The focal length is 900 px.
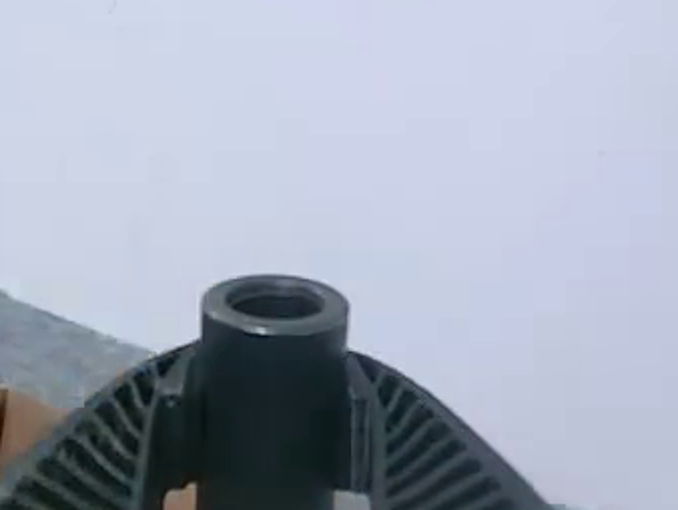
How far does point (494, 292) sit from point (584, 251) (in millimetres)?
38

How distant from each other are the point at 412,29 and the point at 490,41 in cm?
2.9

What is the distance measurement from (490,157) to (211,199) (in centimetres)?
11.4

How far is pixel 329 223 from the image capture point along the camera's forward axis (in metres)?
0.363

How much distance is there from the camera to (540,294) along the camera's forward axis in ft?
1.176

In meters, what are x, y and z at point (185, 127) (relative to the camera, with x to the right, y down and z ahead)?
(-0.062, -0.051, 0.359)

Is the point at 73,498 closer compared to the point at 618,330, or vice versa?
the point at 73,498

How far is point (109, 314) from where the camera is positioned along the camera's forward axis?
392 millimetres

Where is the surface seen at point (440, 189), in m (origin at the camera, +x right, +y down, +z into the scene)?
(0.040, -0.025, 0.351)

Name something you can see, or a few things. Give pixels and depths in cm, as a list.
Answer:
- upright black sleeve (271, 430): 11.2 cm

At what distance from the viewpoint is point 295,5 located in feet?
1.102

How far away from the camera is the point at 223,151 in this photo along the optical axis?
36.0 cm

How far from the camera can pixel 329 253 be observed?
368mm

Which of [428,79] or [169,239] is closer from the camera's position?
[428,79]

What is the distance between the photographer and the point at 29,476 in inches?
3.65

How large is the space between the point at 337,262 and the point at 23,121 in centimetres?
14.2

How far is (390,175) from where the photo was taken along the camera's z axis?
353 millimetres
